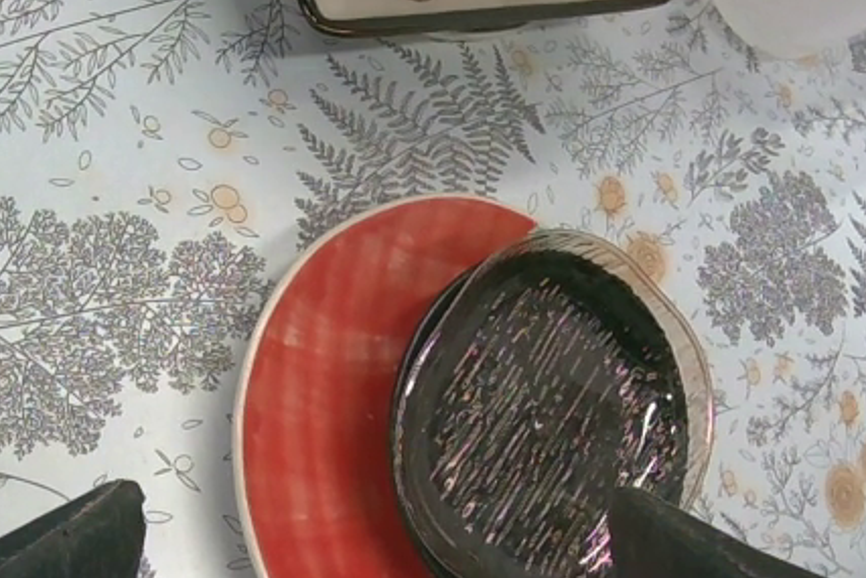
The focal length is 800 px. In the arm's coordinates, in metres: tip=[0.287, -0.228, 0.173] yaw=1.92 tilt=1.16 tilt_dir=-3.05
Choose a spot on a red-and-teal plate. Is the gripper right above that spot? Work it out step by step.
Red-and-teal plate: at (337, 461)
Where the gripper would land: (155, 533)
Gap right in the image ≈ 0.063 m
Gap up in the image ≈ 0.029 m
Image right, in the arm's axes = (cos(yaw), sin(yaw)) = (cos(1.92), sin(1.92)) = (-0.342, 0.940)
Image up, in the arm's axes = (-sin(yaw), cos(yaw)) = (-0.940, -0.342)
Move = gap right * image right + gap up * image up = 0.063 * (-0.342, 0.940) + 0.029 * (-0.940, -0.342) = (-0.049, 0.049) m
Target = tip + move = (0.287, -0.228) + (-0.049, 0.049) = (0.238, -0.179) m
Distance to move = sqrt((-0.049)^2 + 0.049^2) = 0.069 m
Lined up (within 0.02 m)? 0.069 >= 0.02, so no
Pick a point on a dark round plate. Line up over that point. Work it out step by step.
Dark round plate: at (540, 430)
Where the gripper would land: (155, 533)
Gap right in the image ≈ 0.139 m
Gap up in the image ≈ 0.044 m
Image right, in the arm's axes = (cos(yaw), sin(yaw)) = (cos(1.92), sin(1.92)) = (-0.342, 0.940)
Image up, in the arm's axes = (-sin(yaw), cos(yaw)) = (-0.940, -0.342)
Move = gap right * image right + gap up * image up = 0.139 * (-0.342, 0.940) + 0.044 * (-0.940, -0.342) = (-0.089, 0.116) m
Target = tip + move = (0.287, -0.228) + (-0.089, 0.116) = (0.198, -0.112) m
Distance to move = sqrt((-0.089)^2 + 0.116^2) = 0.146 m
Already lined up (within 0.02 m)? 0.146 >= 0.02, so no
